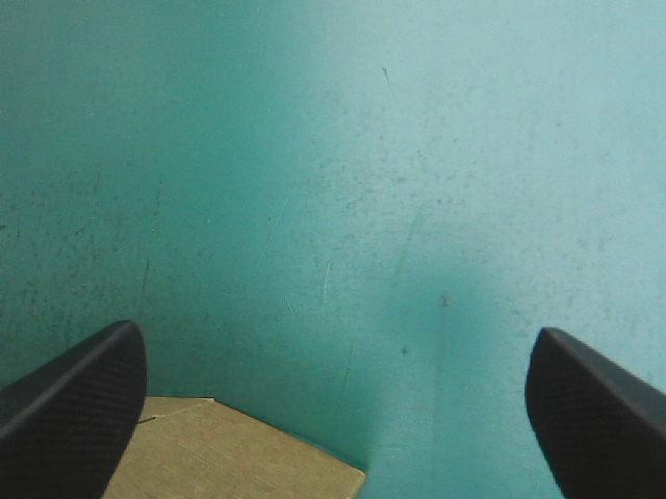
What depth does the camera see the surface at (474, 125) at (centimetres)? Digits only.
=> 30.3
How far is the surface at (495, 89) from where the picture was taken (centimetres)? Digits only.
=> 30.2
Estimate the true distance between the surface at (474, 125) and the surface at (516, 218). Give it in centimetres. Digits only.
=> 6.0
Compute the depth of the surface at (516, 218) in camera coordinates. Give it in centimetres. Digits only.
=> 29.4
depth of the surface at (143, 174)
Give it in centimetres. Digits only.
=> 34.7
From this vantage point, how far off is the surface at (404, 98) (centimetres)? Digits only.
=> 31.3
The surface at (321, 218) is how far from the camera (centimetres)? Digits only.
=> 31.9
